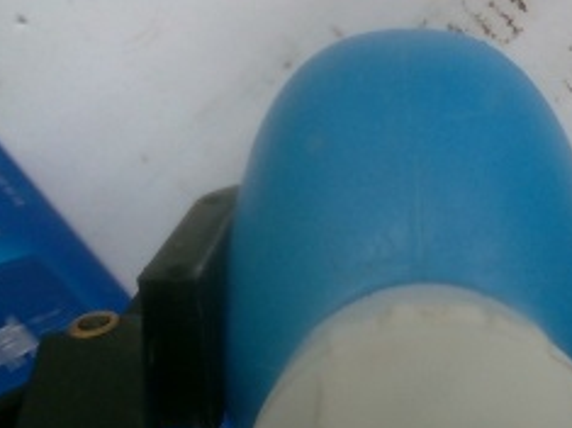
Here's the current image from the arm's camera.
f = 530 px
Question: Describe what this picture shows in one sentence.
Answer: A close-up of a smooth, rounded blue container with a whitish cap, beside a dark blocky part and another blue item, against a pale, speckled surface.

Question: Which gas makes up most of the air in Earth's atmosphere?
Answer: Nitrogen

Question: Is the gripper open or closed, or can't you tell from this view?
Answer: Can't tell from this view

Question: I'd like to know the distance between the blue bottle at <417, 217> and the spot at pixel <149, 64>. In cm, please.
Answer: 25.6 centimeters.

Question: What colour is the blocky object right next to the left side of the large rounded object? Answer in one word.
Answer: Black

